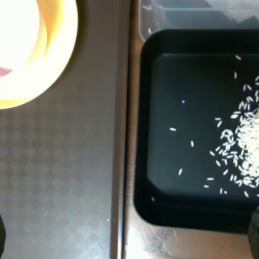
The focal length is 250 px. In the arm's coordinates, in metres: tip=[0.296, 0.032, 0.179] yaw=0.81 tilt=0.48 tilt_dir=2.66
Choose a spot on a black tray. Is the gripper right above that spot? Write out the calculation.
Black tray: pixel (187, 117)
Going straight down, the gripper lands at: (146, 176)
Gap right in the image ≈ 0.044 m
Gap up in the image ≈ 0.064 m
Image right, in the arm's axes = (cos(yaw), sin(yaw)) = (cos(0.81), sin(0.81)) = (0.689, 0.724)
Image up, in the arm's axes = (-sin(yaw), cos(yaw)) = (-0.724, 0.689)
Move = gap right * image right + gap up * image up = 0.044 * (0.689, 0.724) + 0.064 * (-0.724, 0.689) = (-0.016, 0.076) m
Target = tip + move = (0.296, 0.032) + (-0.016, 0.076) = (0.280, 0.108) m
Distance to move = sqrt((-0.016)^2 + 0.076^2) = 0.078 m
Lined up (within 0.02 m)? 0.078 >= 0.02, so no
